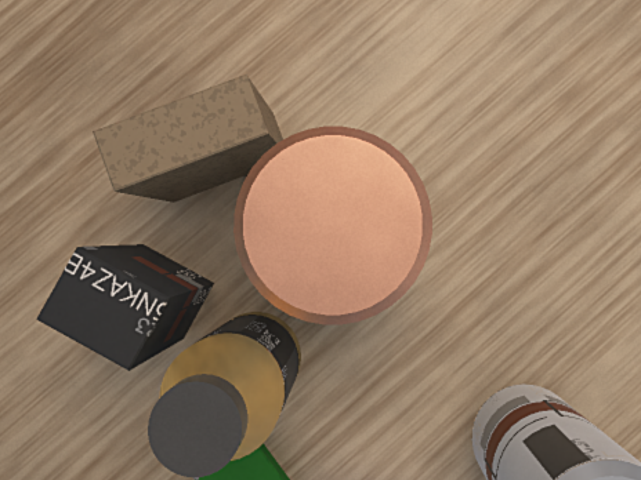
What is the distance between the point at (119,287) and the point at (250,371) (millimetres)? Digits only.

64

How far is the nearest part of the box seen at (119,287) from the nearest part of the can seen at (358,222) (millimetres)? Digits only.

33

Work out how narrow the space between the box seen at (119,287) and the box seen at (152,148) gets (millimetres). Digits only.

26

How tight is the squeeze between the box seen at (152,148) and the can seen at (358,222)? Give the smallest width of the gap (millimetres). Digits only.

7

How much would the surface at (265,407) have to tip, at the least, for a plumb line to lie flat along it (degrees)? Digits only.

20

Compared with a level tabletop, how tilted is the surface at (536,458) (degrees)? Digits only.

90

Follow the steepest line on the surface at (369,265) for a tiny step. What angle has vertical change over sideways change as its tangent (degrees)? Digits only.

0

